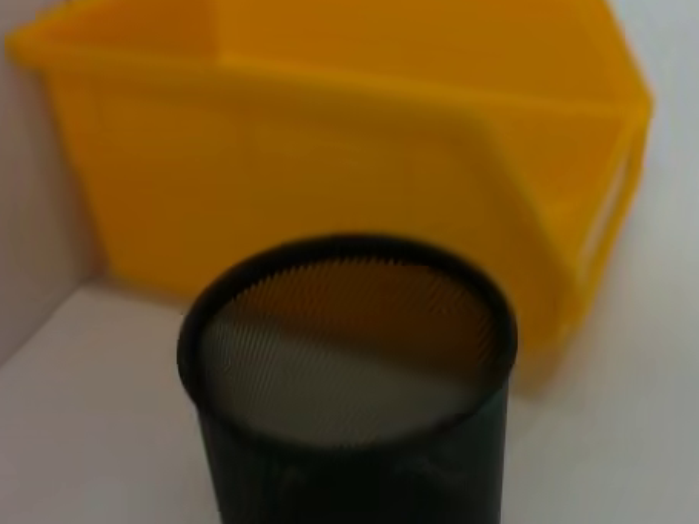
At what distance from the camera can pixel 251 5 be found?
45.0cm

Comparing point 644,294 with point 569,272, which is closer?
point 569,272

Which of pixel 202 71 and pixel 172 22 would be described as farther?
pixel 172 22

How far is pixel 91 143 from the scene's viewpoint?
37.1 cm

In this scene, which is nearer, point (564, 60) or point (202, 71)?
point (202, 71)

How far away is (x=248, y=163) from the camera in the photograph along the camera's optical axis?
0.342m

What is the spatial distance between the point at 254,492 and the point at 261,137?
0.151 metres

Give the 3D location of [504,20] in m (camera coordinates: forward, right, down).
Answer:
(0.403, 0.066, -0.103)

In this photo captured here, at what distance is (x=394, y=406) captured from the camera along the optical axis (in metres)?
0.290

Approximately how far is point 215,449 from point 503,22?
25.4 centimetres

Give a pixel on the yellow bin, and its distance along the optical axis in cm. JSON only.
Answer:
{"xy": [351, 123], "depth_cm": 31.0}

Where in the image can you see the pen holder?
[351,446]

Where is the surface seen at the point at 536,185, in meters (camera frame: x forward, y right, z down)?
(0.433, 0.087, -0.036)

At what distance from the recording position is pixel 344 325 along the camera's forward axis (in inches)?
10.83

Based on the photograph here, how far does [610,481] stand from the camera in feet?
1.035

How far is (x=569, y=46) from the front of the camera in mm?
397

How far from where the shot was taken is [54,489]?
32.9cm

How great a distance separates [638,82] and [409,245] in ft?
0.620

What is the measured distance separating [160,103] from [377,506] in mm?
187
